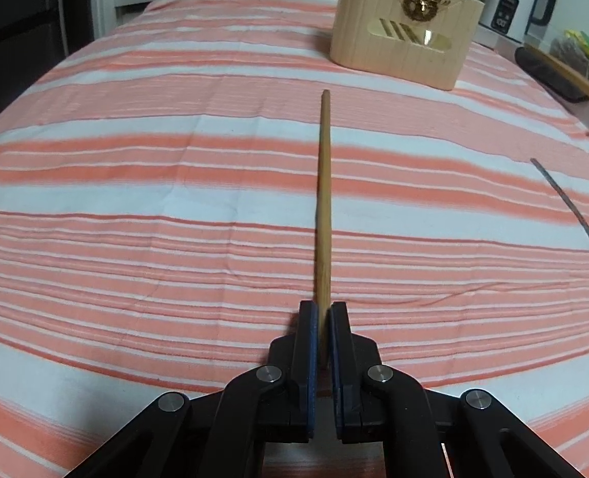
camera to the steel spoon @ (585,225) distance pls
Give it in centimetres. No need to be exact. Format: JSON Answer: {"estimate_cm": 19}
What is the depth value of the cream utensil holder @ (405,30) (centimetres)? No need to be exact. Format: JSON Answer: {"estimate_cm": 28}
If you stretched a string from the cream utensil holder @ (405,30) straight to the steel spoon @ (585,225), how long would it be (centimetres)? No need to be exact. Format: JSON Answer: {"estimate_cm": 27}
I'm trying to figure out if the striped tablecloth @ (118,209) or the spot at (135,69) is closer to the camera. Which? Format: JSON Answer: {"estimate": "striped tablecloth @ (118,209)"}
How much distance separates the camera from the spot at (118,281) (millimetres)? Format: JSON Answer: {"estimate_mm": 129}
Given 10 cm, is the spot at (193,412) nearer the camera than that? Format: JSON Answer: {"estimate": true}
